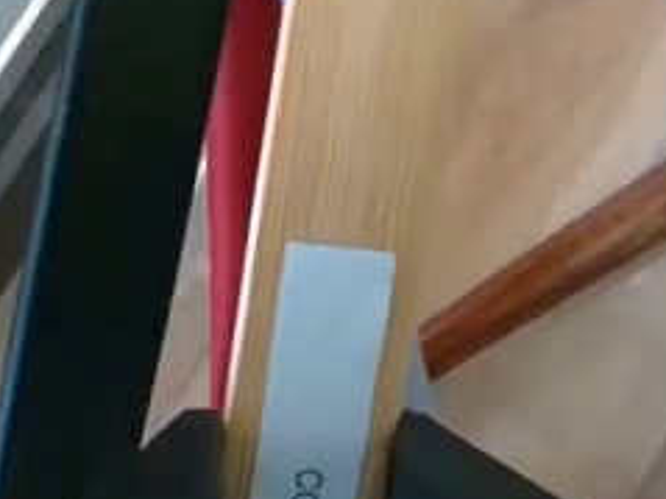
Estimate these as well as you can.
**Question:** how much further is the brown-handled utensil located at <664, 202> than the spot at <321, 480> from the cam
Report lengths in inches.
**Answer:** The gap is 2.8 inches.

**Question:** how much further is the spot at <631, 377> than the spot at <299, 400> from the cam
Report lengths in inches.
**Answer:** The gap is 2.7 inches.

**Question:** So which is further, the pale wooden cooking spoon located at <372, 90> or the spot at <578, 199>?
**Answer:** The spot at <578, 199> is further.

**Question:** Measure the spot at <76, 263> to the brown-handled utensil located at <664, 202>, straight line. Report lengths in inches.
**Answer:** Roughly 4.3 inches.

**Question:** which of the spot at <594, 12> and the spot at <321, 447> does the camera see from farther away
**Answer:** The spot at <594, 12> is further.

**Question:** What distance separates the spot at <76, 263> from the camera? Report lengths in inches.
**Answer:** Somewhere near 4.0 inches.

